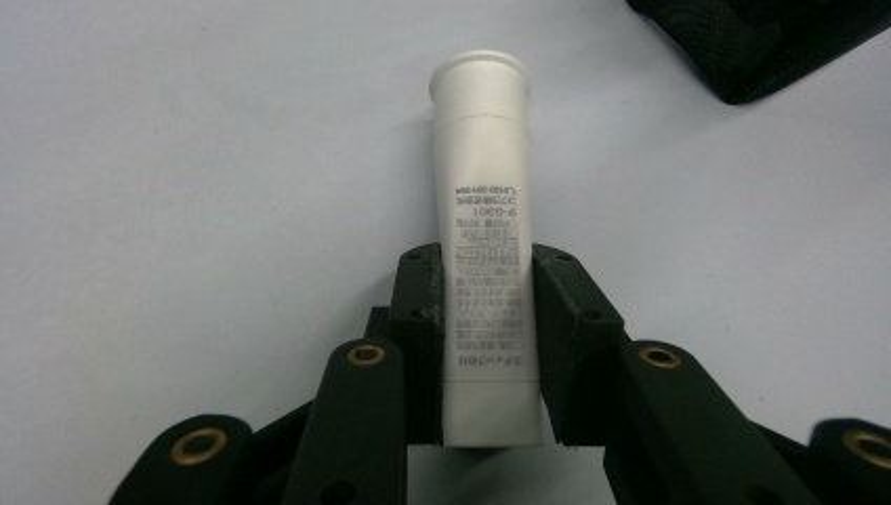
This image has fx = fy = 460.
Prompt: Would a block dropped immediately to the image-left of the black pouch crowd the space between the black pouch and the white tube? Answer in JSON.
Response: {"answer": "yes"}

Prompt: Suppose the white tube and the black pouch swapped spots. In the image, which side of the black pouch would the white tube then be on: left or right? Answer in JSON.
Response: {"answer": "right"}

